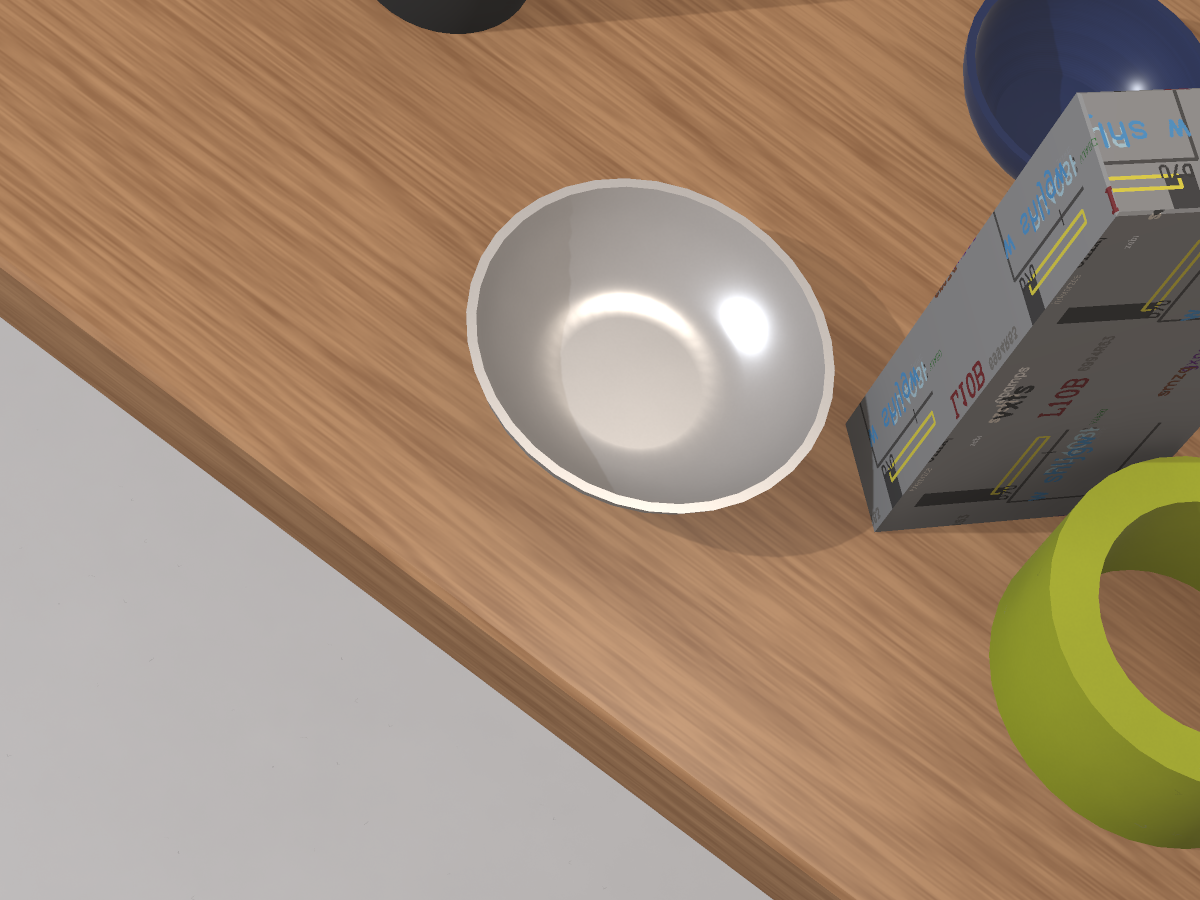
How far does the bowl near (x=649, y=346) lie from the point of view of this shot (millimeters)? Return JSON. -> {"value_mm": 944}
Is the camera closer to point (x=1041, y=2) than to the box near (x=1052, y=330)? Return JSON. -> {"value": false}
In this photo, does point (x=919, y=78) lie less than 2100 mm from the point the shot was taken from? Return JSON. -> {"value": true}
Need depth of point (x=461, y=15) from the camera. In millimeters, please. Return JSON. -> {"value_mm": 975}
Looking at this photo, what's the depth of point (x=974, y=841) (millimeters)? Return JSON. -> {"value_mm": 899}
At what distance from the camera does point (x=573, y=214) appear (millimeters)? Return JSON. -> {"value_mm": 936}
